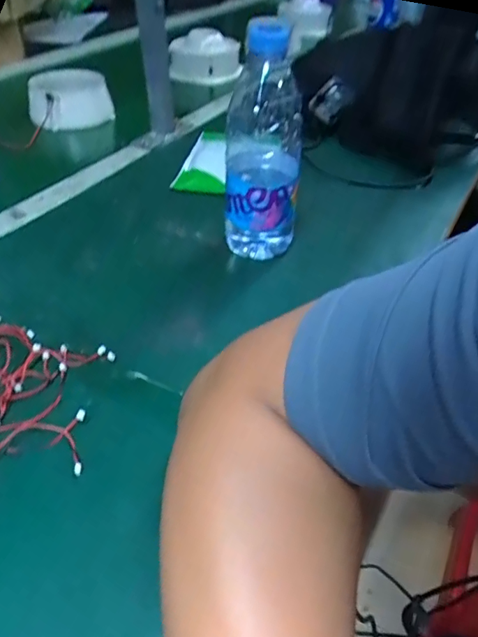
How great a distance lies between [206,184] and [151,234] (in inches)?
4.39

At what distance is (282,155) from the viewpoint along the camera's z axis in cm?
45.8

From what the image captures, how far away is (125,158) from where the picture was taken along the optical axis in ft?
2.123

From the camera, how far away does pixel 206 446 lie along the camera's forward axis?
0.785 ft

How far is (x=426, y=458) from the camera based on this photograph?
7.95 inches

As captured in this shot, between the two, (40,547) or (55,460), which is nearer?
(40,547)

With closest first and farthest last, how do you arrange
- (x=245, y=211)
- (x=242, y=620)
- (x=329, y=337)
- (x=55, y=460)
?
1. (x=242, y=620)
2. (x=329, y=337)
3. (x=55, y=460)
4. (x=245, y=211)

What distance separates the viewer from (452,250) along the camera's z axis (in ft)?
0.727

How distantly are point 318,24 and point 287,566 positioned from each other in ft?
3.709

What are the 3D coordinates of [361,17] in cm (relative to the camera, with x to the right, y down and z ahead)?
(23.4, -57.2, 94.4)

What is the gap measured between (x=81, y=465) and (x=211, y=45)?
2.877 feet

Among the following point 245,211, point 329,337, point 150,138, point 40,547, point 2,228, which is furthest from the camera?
point 150,138

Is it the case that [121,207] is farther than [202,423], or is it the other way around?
[121,207]

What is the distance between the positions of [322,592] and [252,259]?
343 millimetres

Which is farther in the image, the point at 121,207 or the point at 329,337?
the point at 121,207

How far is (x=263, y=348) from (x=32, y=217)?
0.390m

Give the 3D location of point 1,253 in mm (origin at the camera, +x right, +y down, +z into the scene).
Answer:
(-237, -65, 492)

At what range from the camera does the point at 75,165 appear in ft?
2.641

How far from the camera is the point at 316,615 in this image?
0.202 m

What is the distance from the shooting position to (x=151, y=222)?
1.758 ft

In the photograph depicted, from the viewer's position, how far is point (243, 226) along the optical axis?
18.25 inches

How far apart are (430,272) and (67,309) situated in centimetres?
32.2

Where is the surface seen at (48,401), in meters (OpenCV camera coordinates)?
(-0.137, 0.059, 0.355)
